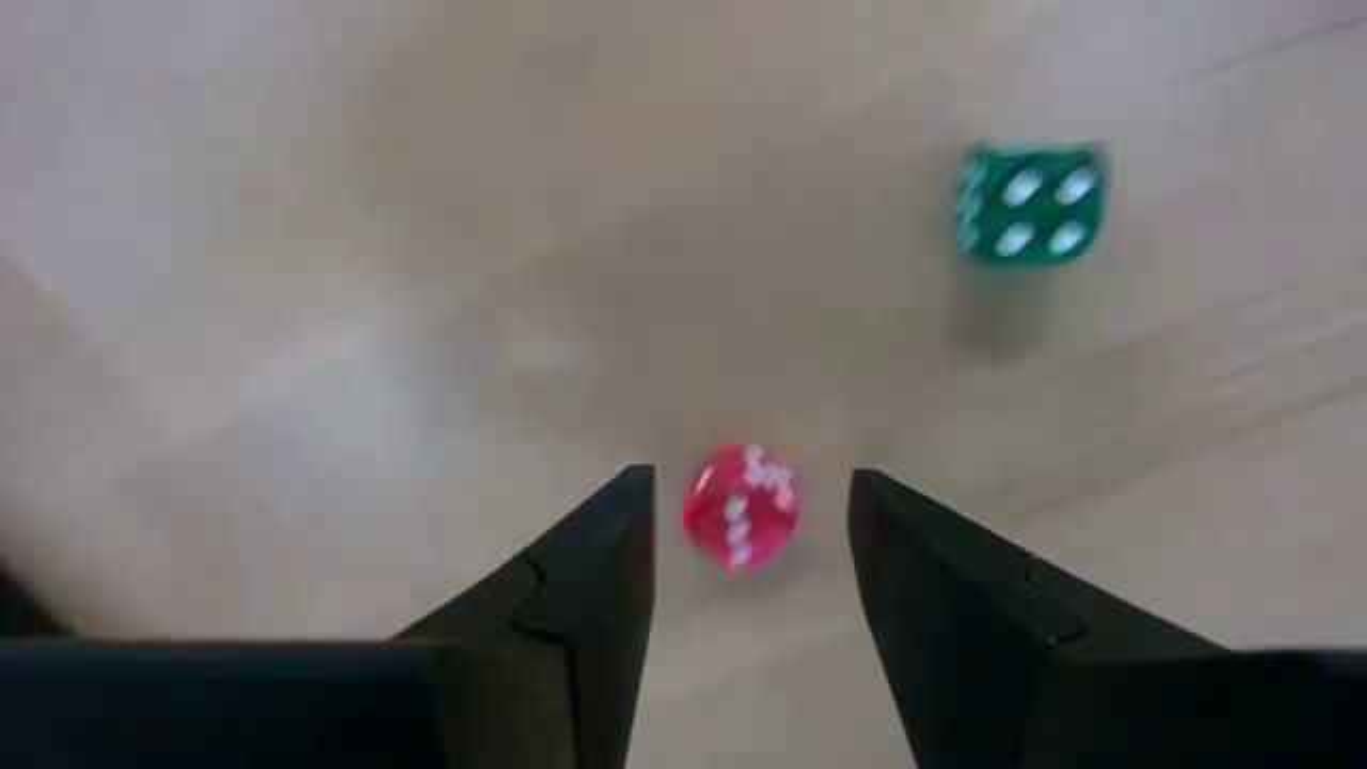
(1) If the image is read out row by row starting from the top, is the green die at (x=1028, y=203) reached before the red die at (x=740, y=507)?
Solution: Yes.
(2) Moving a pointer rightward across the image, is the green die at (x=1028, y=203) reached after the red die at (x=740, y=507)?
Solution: Yes.
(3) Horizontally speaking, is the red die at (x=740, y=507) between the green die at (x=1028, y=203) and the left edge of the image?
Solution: Yes.
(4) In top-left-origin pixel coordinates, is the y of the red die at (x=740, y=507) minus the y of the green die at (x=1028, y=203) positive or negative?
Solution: Positive.
